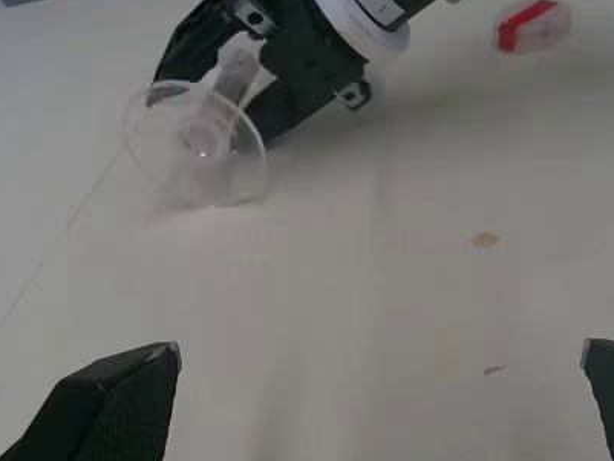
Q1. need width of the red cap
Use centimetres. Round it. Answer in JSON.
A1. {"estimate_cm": 4}

